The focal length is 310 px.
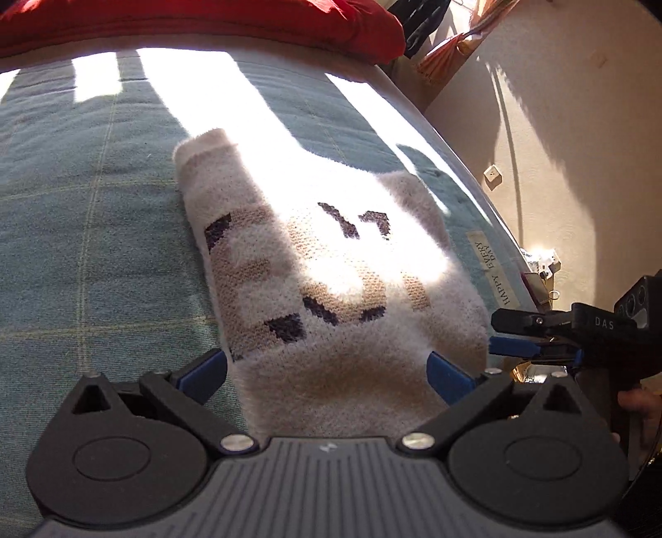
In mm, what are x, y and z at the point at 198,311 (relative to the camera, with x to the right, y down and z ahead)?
(-102, 25, 229)

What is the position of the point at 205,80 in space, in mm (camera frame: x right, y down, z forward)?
(-206, -337, 412)

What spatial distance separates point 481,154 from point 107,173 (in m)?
1.803

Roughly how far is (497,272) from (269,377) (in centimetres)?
47.0

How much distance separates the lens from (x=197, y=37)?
492 millimetres

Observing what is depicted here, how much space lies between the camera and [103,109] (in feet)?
0.962

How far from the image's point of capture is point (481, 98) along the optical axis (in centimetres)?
140.8

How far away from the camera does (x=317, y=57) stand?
0.670 m

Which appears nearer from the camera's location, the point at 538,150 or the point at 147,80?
the point at 147,80

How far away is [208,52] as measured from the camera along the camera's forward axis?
1.539ft

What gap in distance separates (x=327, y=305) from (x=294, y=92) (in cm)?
47.3

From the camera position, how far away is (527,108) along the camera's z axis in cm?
119.9

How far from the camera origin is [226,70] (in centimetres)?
44.8

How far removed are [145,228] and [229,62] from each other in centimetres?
44.3

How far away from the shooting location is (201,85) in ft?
1.309

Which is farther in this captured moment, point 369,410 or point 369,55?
point 369,55

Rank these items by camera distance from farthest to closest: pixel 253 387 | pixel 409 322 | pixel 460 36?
pixel 460 36 > pixel 409 322 > pixel 253 387

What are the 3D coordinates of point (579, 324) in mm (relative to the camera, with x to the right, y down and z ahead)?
(179, 32, 163)

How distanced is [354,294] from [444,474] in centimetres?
16.8

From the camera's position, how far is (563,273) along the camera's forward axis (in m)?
1.249

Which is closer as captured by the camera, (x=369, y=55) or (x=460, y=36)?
(x=369, y=55)

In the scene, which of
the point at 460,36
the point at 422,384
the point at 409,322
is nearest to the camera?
the point at 422,384

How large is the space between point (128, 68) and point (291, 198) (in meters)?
0.454
